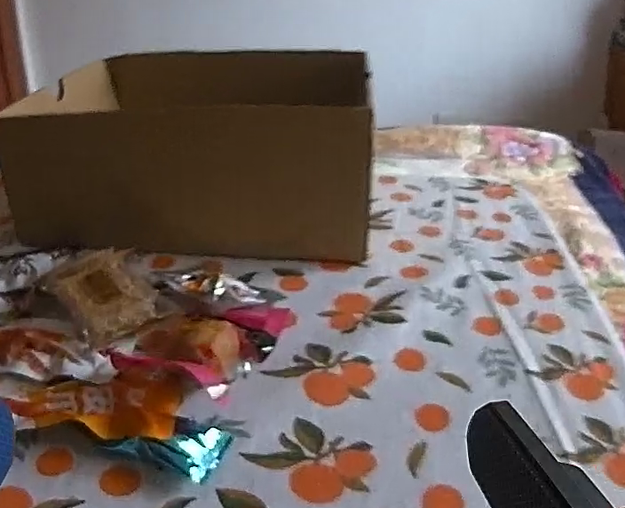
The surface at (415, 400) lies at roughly 30 cm from the camera.
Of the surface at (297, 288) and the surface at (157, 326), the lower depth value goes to the surface at (157, 326).
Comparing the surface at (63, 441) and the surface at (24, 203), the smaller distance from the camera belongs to the surface at (63, 441).
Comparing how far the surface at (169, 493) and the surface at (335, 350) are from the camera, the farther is the surface at (335, 350).
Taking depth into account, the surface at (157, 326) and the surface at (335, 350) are 11 cm apart.
